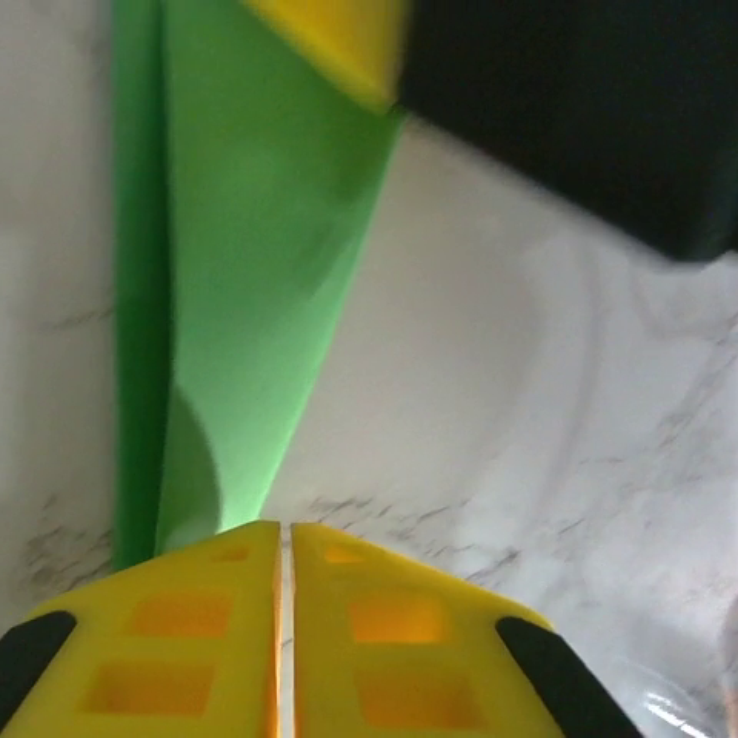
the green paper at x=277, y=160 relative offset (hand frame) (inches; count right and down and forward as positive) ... (0, -2, 1)
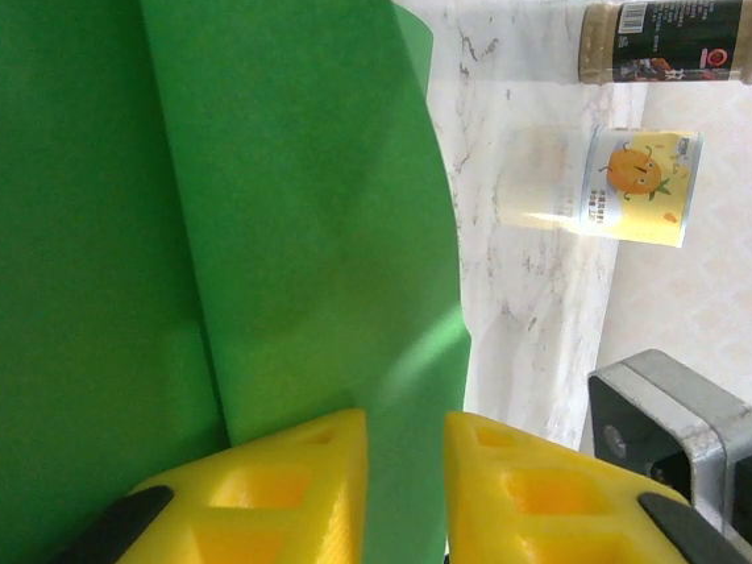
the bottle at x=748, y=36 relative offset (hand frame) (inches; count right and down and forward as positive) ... (6, -2, 7)
